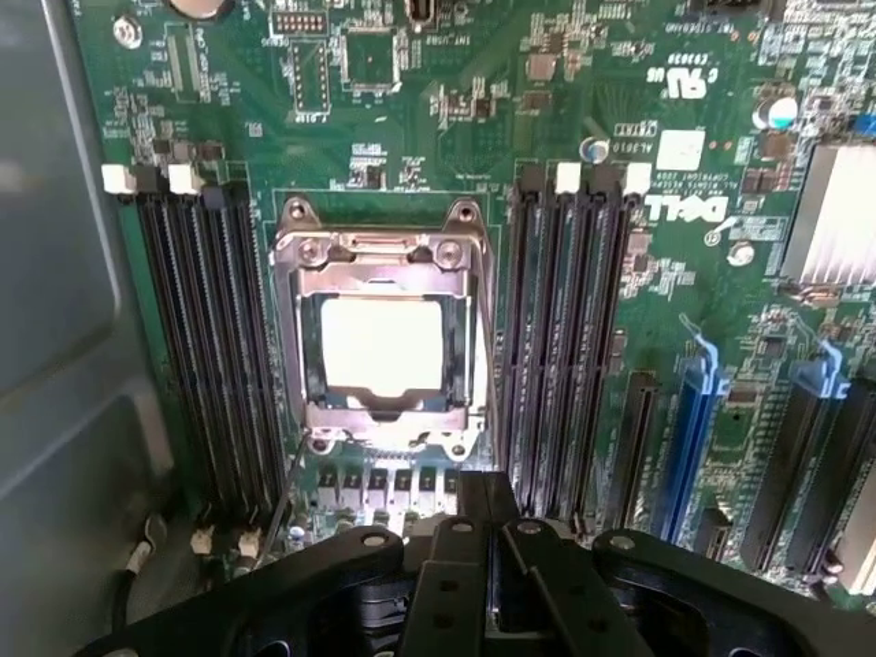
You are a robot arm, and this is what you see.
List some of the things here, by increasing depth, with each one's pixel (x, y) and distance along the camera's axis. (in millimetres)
1. black RAM slot: [553, 208]; 170 mm
2. black RAM slot: [612, 212]; 170 mm
3. green motherboard: [670, 197]; 173 mm
4. black RAM slot: [578, 234]; 173 mm
5. black RAM slot: [241, 244]; 182 mm
6. blue expansion slot: [704, 383]; 182 mm
7. black expansion slot: [201, 256]; 184 mm
8. silver CPU processor: [386, 340]; 189 mm
9. black RAM slot: [513, 337]; 191 mm
10. black RAM slot: [642, 392]; 192 mm
11. black RAM slot: [805, 418]; 195 mm
12. black RAM slot: [853, 434]; 199 mm
13. black RAM slot: [518, 390]; 200 mm
14. black expansion slot: [711, 539]; 220 mm

